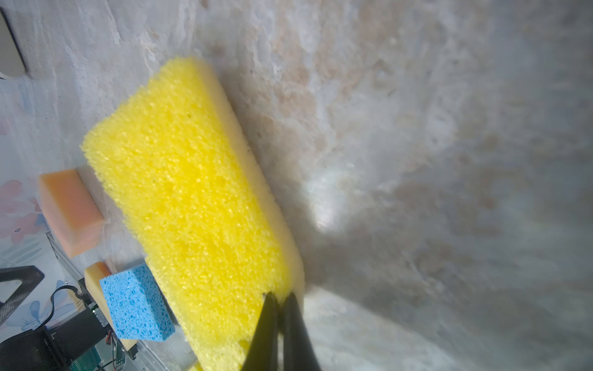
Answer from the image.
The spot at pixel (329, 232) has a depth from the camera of 8.8 centimetres.
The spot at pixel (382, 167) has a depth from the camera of 7.0 centimetres.
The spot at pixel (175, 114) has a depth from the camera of 8.2 centimetres.
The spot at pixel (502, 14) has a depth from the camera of 4.7 centimetres.
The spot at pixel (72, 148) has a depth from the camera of 22.8 centimetres.
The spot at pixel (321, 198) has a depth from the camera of 8.6 centimetres.
